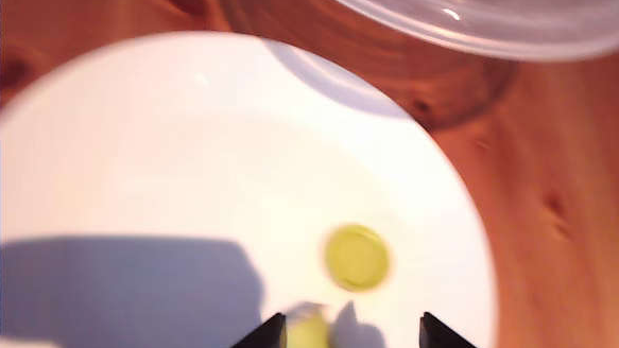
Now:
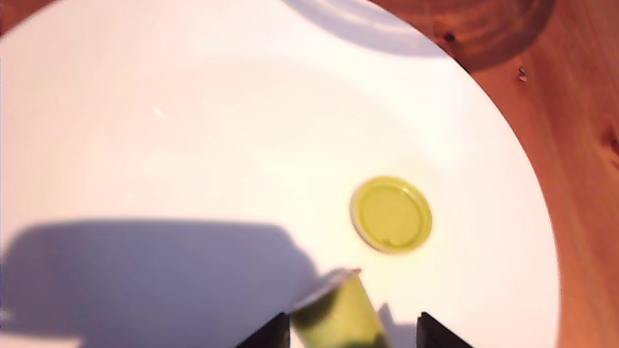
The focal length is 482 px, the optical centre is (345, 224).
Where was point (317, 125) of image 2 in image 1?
[298, 173]
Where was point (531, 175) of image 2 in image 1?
[477, 231]
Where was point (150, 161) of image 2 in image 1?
[151, 195]
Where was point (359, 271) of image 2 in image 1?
[322, 306]
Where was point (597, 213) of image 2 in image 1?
[534, 267]
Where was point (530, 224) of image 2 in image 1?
[473, 274]
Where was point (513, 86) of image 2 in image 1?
[471, 148]
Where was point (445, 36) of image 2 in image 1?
[417, 104]
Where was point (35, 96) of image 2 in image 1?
[58, 133]
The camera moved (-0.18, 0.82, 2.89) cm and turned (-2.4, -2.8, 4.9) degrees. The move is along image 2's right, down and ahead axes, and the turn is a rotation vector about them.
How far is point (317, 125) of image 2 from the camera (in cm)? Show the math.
Match in image 1: (298, 173)
Lens distortion: small
Without the rotation = (298, 173) rotated by (2.4, 2.8, -4.9) degrees = (316, 156)
Shift in y = 156 - 125 = 31 px
Pixels from centre = 156 - 224 = -68 px
Depth = (focal length * move down - pixels from centre * move ahead) / shift = (482 * 0.82 - (-68) * 2.89) / 31 = (395.24 - (-196.52)) / 31 = 591.76 / 31 = 19.1 cm
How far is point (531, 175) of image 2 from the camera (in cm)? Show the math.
Match in image 1: (477, 231)
Lens distortion: small
Without the rotation = (477, 231) rotated by (2.4, 2.8, -4.9) degrees = (502, 198)
Shift in x = 502 - 531 = -29 px
Pixels from centre = 502 - 345 = 157 px
Depth = (focal length * move right - pixels from centre * move ahead) / shift = (482 * (-0.18) - 157 * 2.89) / (-29) = (-86.76 - 453.73) / (-29) = -540.49 / (-29) = 18.6 cm
